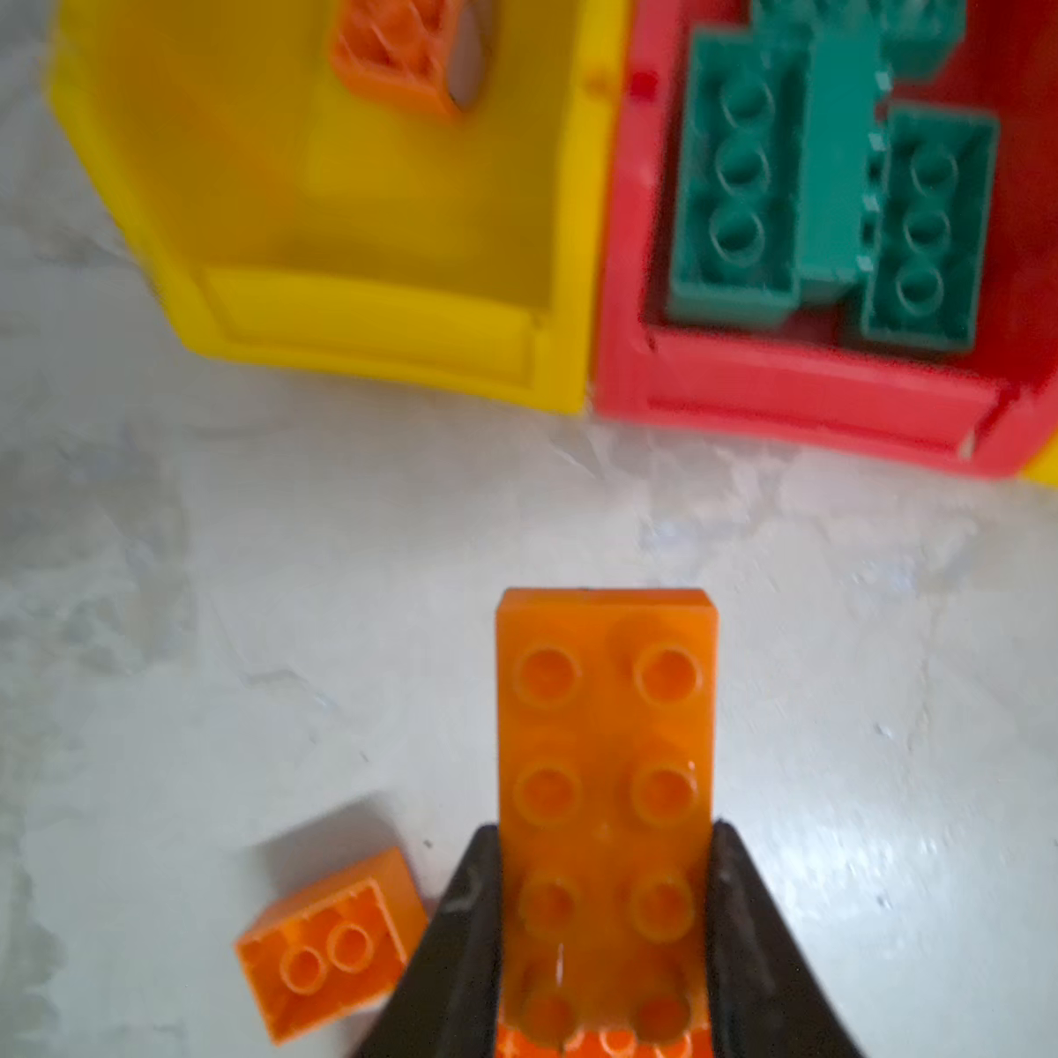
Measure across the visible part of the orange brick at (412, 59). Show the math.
Real span: about 4.9 cm
Endpoints: (331, 59), (488, 59)
Span in the image = 488 - 331 = 157 px
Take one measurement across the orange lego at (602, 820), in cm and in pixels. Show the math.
Real span: about 3.0 cm
Endpoints: (499, 820), (711, 821)
Span in the image = sqrt((711 - 499)^2 + (821 - 820)^2) = 212 px
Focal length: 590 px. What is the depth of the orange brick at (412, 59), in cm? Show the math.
Distance from the camera = focal length * real span / span in the image = 590 * 4.9 / 157 = 18.4 cm
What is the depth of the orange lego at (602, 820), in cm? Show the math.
Distance from the camera = focal length * real span / span in the image = 590 * 3.0 / 212 = 8.3 cm
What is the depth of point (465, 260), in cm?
19.9
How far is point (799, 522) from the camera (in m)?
0.197
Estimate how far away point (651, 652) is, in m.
0.083
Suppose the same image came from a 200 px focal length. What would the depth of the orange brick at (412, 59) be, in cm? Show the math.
Distance from the camera = focal length * real span / span in the image = 200 * 4.9 / 157 = 6.2 cm
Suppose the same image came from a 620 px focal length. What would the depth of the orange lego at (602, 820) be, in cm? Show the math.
Distance from the camera = focal length * real span / span in the image = 620 * 3.0 / 212 = 8.8 cm
